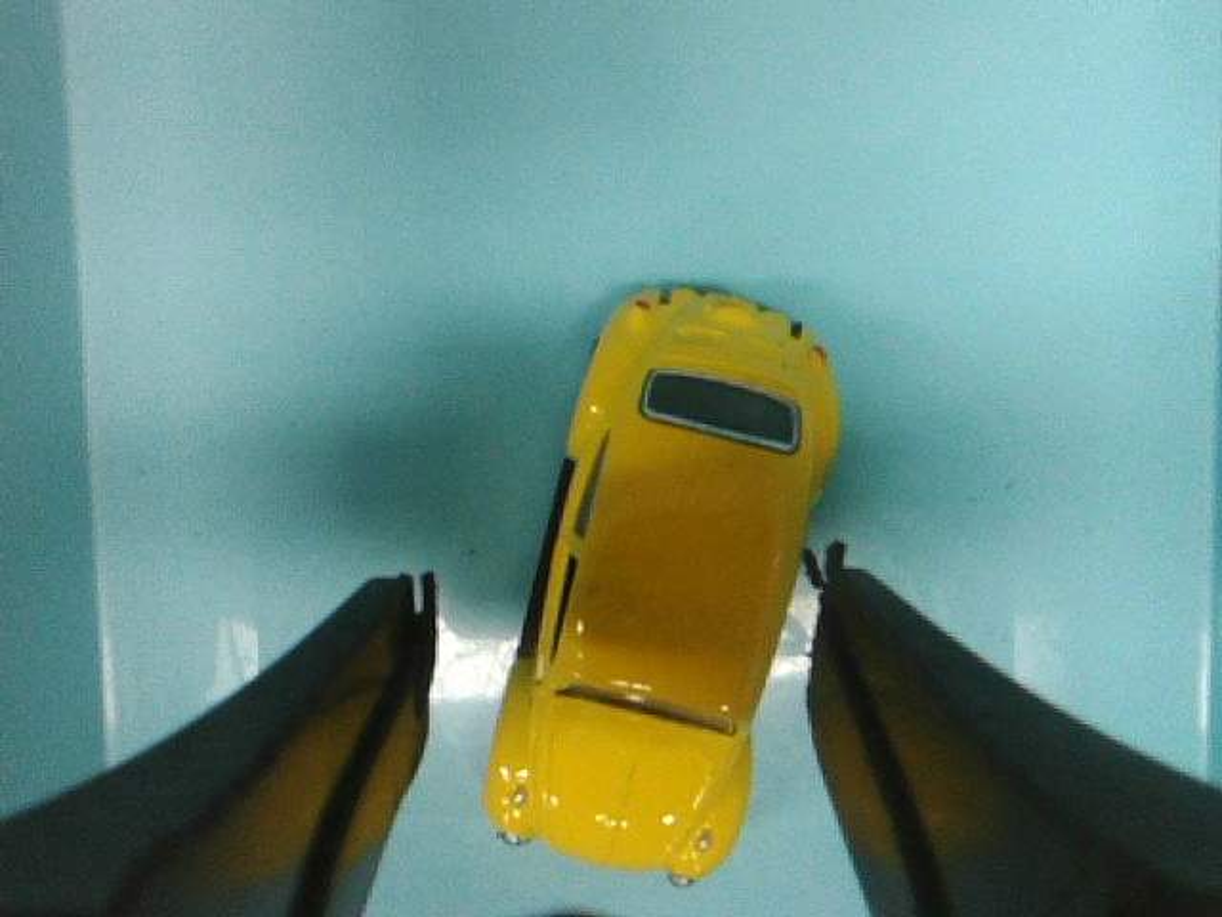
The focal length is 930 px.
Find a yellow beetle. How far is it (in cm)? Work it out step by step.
Pixel: (707, 425)
Endpoints: (598, 861), (739, 298)
Size in the image = √((739 − 598)² + (861 − 298)²) = 580 px
Physical size ≈ 10.3 cm
Depth = focal length × physical size ÷ size in the image = 930 × 10.3 ÷ 580 = 16.5 cm
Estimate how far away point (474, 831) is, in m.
0.190
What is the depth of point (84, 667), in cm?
17.6
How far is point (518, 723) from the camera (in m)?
0.171
